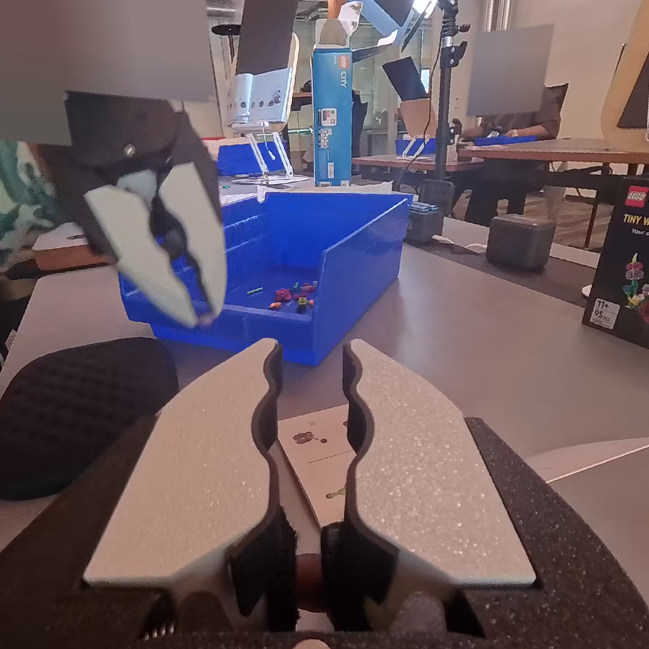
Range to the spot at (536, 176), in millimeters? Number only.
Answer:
2034
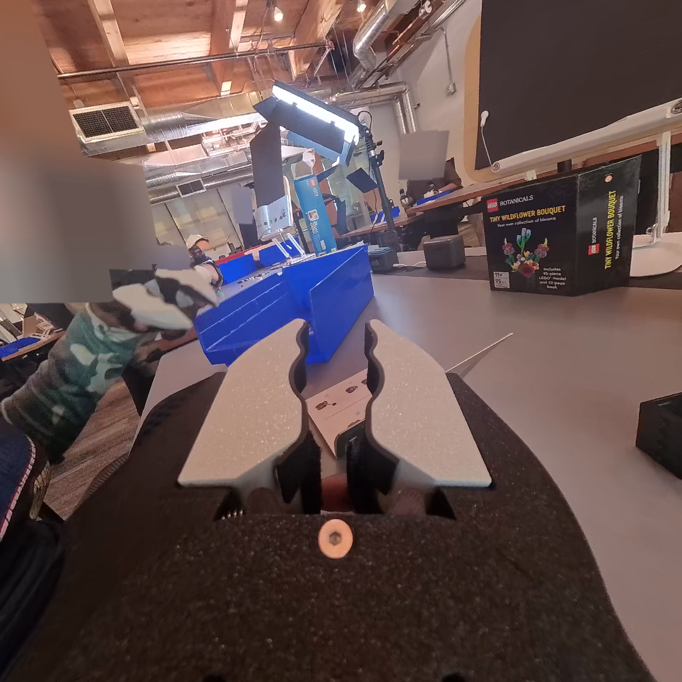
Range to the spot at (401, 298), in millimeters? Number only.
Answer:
528
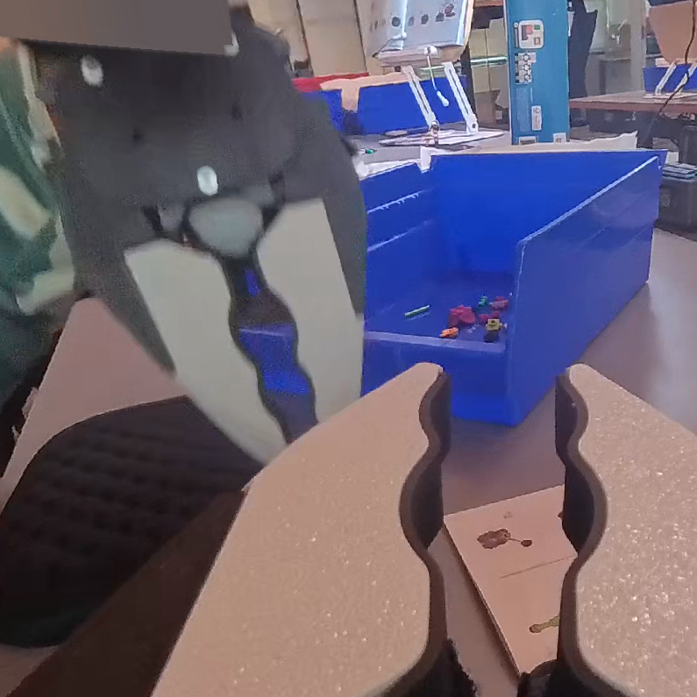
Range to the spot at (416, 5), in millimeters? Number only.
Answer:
1363
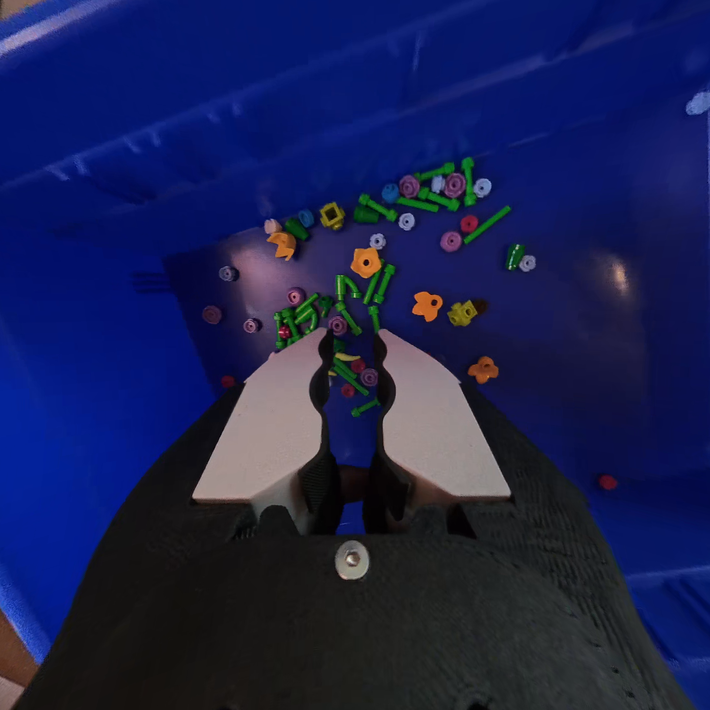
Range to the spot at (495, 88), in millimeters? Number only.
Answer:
93
